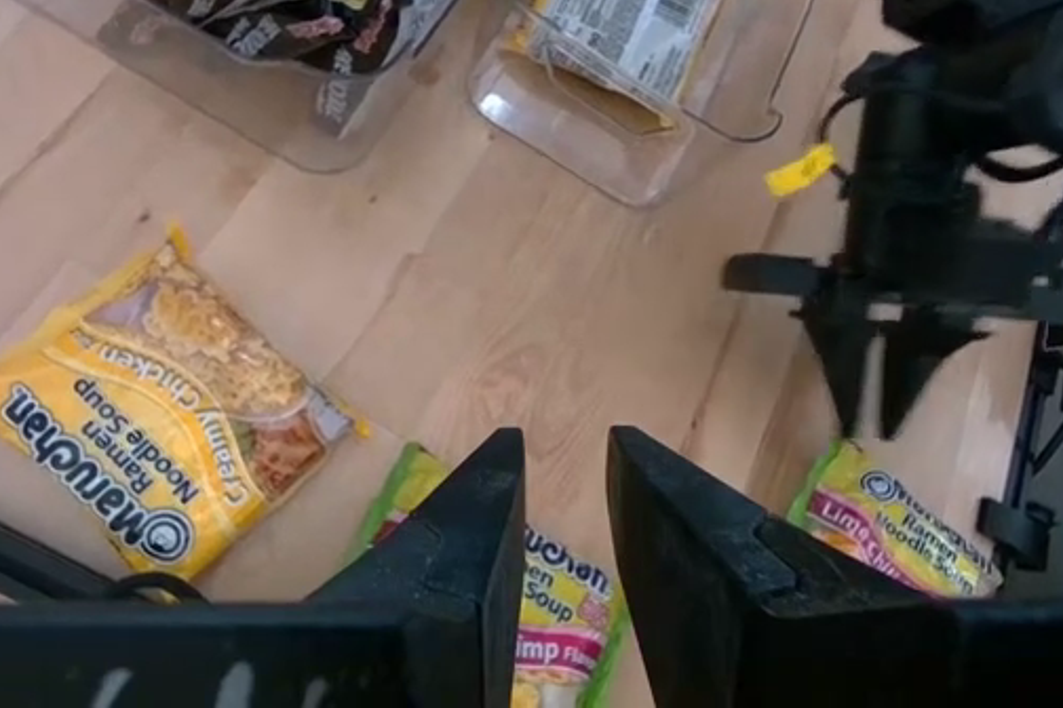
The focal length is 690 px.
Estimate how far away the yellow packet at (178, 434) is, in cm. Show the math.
Actual size: about 12.9 cm
Endpoints: (60, 308), (257, 519)
Size in the image = sqrt((257 - 60)^2 + (519 - 308)^2) = 289 px
Depth = focal length * actual size / size in the image = 690 * 12.9 / 289 = 30.8 cm
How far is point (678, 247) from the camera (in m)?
0.433
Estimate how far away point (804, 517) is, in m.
0.391
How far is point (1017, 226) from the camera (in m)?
0.315
